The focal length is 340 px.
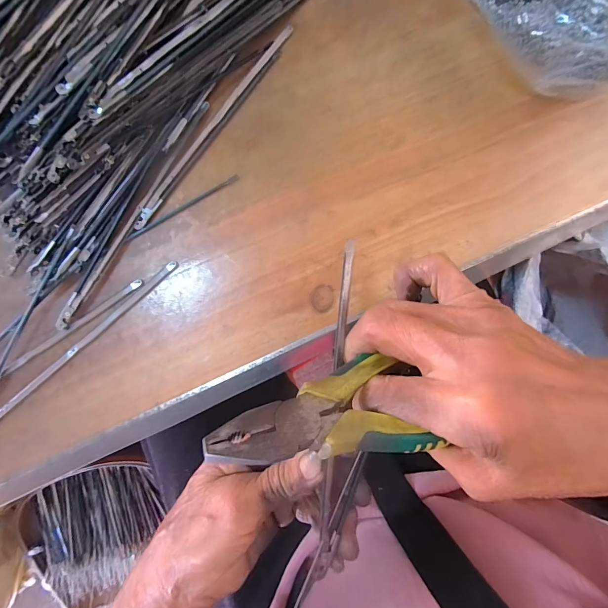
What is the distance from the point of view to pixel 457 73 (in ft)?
0.88

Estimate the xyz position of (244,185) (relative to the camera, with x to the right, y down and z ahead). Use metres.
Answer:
(-0.046, -0.090, 0.258)

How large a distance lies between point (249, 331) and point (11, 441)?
182 mm

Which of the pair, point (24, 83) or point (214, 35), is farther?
point (214, 35)

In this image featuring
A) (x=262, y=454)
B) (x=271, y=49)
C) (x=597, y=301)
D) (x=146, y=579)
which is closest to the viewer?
(x=262, y=454)

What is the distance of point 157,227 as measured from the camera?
0.25 metres

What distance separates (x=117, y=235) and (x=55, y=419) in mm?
137

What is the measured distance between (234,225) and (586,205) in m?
0.28

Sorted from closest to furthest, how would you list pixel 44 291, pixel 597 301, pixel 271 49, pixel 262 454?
pixel 262 454 < pixel 44 291 < pixel 271 49 < pixel 597 301

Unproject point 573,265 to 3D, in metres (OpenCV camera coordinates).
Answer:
(0.545, -0.079, 0.701)

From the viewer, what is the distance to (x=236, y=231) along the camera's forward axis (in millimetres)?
259

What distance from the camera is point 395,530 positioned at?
0.26 m

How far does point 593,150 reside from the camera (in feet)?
0.91

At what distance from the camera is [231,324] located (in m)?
0.26

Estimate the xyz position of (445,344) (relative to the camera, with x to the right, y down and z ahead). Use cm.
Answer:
(6.0, 1.7, 14.7)

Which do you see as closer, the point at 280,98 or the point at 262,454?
the point at 262,454

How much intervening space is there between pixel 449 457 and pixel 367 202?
17.9 centimetres

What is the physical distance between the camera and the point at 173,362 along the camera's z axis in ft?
0.82

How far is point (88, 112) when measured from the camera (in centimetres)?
20.9

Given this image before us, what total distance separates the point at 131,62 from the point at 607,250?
1.823 feet

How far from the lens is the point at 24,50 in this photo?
0.20m

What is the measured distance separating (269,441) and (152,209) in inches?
7.54

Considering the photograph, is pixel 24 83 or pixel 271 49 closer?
pixel 24 83
